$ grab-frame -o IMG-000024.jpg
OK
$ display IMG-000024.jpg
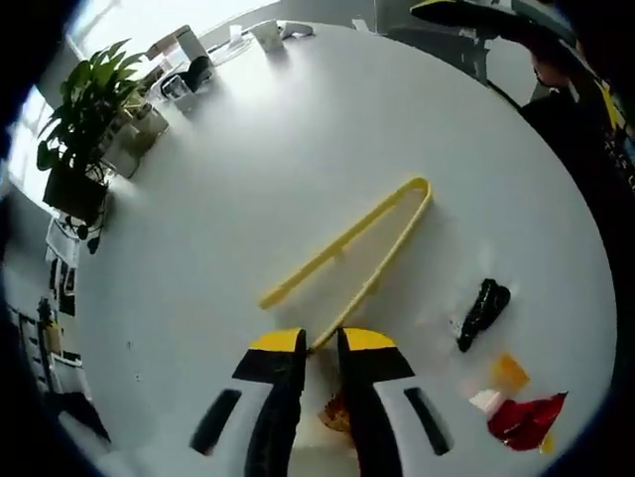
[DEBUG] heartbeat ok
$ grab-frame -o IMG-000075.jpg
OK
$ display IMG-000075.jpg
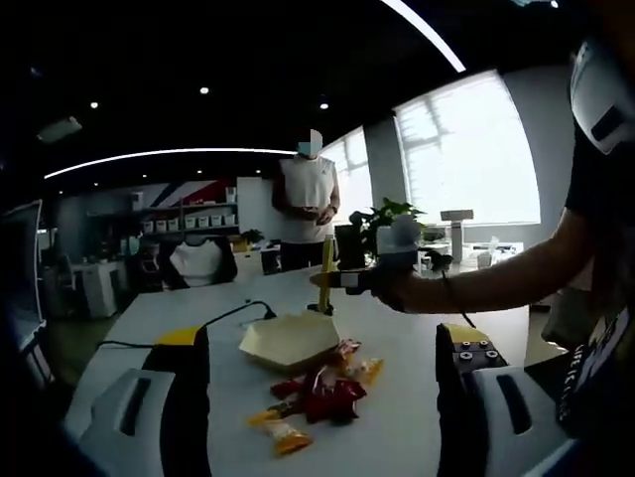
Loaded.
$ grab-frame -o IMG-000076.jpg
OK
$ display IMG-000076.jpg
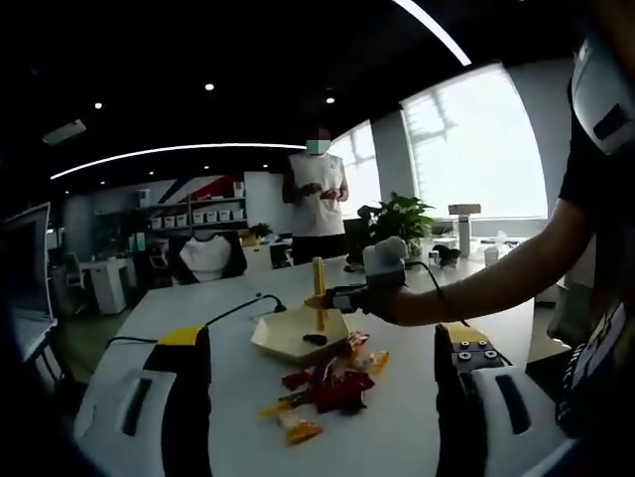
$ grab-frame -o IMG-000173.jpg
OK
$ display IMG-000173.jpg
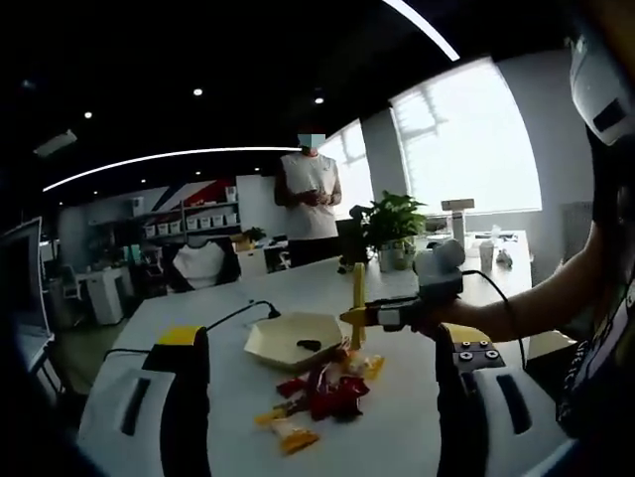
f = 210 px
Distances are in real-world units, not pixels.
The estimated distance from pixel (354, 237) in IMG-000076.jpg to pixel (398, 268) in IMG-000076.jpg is 34.4 in.
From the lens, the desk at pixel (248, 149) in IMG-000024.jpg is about 8.0 in away.
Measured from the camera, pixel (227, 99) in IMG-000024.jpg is 11.0 in away.
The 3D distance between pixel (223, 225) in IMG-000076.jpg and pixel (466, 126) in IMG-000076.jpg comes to 194.2 in.
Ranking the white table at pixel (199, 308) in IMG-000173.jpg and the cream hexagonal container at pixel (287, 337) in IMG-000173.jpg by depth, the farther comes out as the white table.
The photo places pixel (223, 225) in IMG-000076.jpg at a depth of 176.3 in.
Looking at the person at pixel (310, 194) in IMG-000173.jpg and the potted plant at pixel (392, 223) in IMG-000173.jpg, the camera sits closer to the potted plant.
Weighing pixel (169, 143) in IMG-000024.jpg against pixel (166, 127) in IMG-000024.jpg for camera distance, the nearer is pixel (169, 143) in IMG-000024.jpg.
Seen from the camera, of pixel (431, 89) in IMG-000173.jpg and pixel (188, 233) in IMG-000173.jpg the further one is pixel (188, 233) in IMG-000173.jpg.
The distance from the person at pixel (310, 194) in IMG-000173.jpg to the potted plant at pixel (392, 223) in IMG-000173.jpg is 24.0 in.
